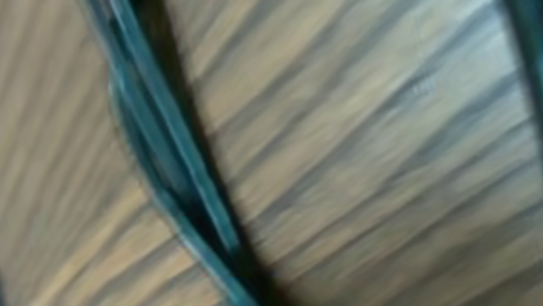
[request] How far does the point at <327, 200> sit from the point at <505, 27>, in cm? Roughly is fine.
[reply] 4 cm.
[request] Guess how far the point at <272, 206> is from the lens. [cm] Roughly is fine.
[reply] 11 cm.
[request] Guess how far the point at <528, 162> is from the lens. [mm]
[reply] 81 mm.
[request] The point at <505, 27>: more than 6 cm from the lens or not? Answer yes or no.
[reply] Yes.
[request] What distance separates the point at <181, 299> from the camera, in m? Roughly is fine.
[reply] 0.14 m.
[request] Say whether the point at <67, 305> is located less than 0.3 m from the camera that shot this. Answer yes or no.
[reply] Yes.
